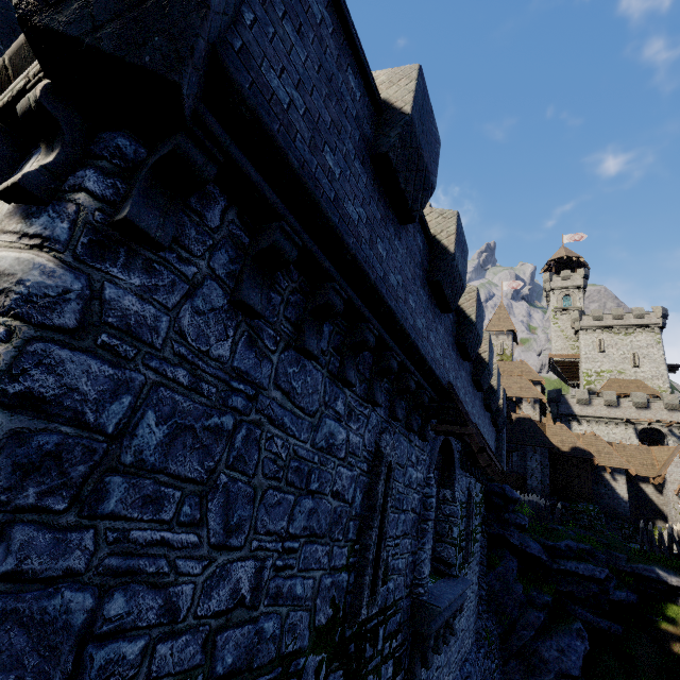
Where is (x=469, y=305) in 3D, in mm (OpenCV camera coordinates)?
(3625, -970, 9547)

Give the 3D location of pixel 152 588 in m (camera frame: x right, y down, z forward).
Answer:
(-1.28, 1.70, 2.33)

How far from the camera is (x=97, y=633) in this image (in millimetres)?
2031

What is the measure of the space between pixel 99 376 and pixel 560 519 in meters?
35.9

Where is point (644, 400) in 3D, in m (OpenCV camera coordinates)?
(38.61, 7.61, 43.12)

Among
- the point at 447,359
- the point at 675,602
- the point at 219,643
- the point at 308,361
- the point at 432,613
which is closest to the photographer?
the point at 219,643

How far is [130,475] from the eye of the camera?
221 centimetres

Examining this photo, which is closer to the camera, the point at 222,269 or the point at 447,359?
the point at 222,269

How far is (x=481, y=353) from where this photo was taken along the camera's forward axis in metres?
11.8

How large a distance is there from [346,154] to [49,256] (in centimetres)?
321

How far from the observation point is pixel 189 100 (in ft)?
7.21

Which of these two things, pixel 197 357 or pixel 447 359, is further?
pixel 447 359

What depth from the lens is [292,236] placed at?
10.5 feet

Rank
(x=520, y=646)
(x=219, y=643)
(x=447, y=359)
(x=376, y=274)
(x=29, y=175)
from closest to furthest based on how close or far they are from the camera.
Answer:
(x=29, y=175) < (x=219, y=643) < (x=376, y=274) < (x=447, y=359) < (x=520, y=646)

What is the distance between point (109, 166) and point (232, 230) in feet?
3.11

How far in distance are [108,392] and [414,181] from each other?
4.78 m

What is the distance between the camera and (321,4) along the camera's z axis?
142 inches

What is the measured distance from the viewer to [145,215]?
2232 millimetres

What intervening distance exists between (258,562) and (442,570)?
882 centimetres

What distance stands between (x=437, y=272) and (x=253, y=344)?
484 cm

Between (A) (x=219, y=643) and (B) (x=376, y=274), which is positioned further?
(B) (x=376, y=274)

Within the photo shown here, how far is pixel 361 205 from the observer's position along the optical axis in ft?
14.3

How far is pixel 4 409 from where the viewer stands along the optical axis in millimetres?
1768
